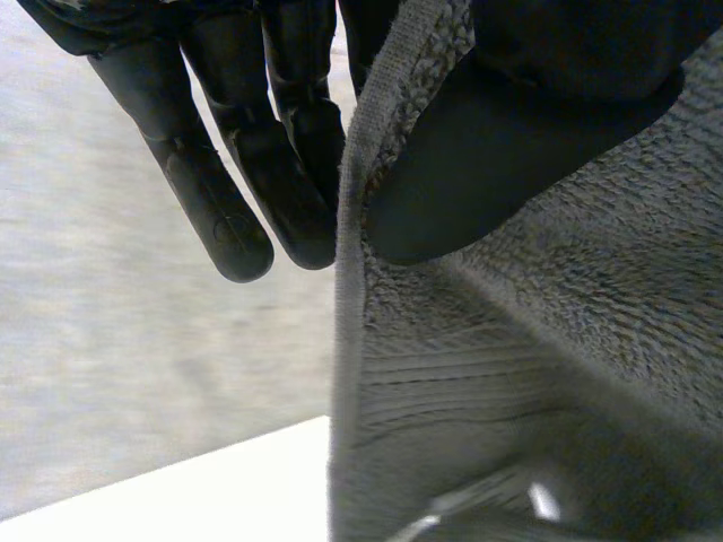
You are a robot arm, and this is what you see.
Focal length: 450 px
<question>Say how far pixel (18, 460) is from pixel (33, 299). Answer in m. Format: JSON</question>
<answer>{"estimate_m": 0.17}</answer>
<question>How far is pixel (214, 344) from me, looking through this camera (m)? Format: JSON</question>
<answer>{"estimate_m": 0.58}</answer>
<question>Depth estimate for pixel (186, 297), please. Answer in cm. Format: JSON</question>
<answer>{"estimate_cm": 57}</answer>
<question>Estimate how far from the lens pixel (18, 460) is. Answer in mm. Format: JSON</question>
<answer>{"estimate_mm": 470}</answer>
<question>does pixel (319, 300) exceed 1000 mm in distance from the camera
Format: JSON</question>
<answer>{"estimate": false}</answer>
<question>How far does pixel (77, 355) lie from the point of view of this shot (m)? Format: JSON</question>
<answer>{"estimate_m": 0.51}</answer>
